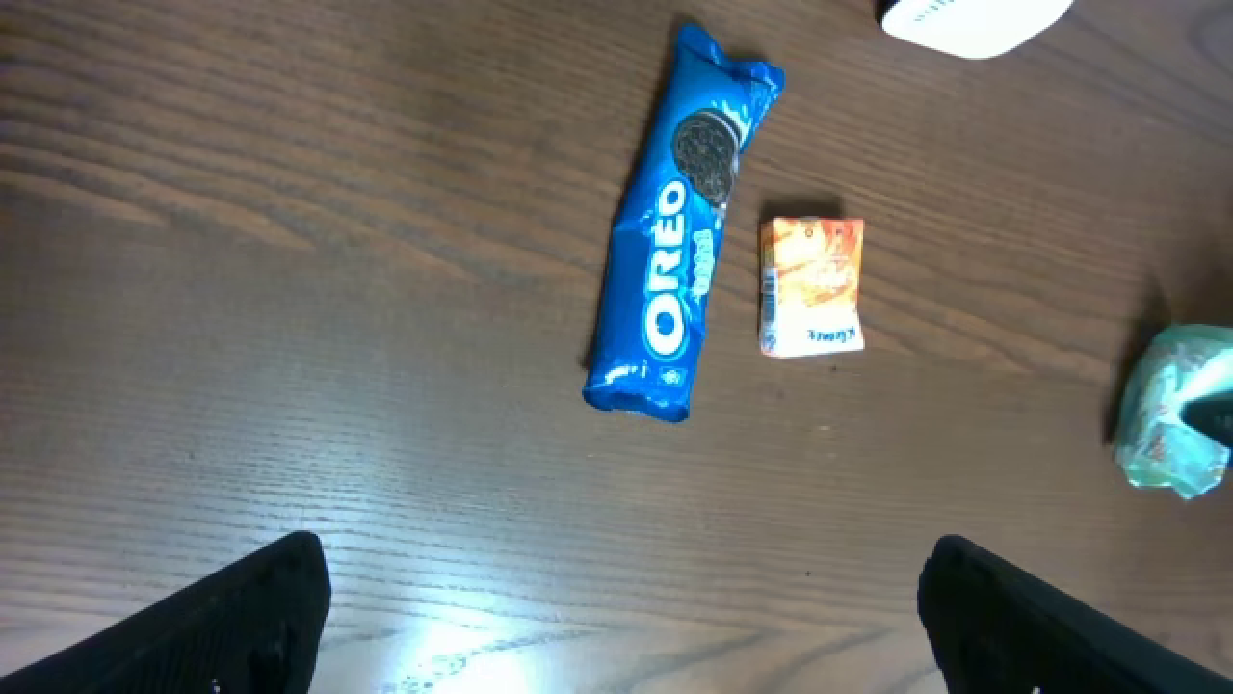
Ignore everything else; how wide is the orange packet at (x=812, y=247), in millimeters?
51 mm
